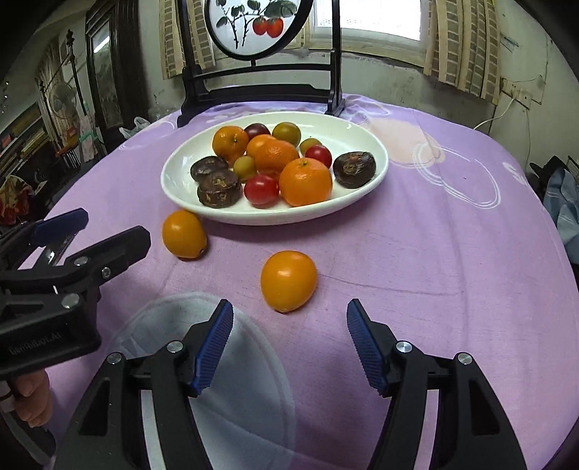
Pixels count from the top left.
With two side-by-side cameras at this spot, which would have the smaller pixel offset between views: the orange at (x=288, y=274) or the dark brown wrinkled fruit at (x=206, y=165)?
a. the orange b. the dark brown wrinkled fruit
b.

Cutting away the image from the bottom up, is the dark brown wrinkled fruit at (x=206, y=165) gone before the orange at (x=288, y=274)?
a. yes b. no
b.

If both were identical tools, which would look smaller to this wrist camera, the orange at (x=288, y=274) or the dark brown wrinkled fruit at (x=206, y=165)?
a. the orange b. the dark brown wrinkled fruit
b.

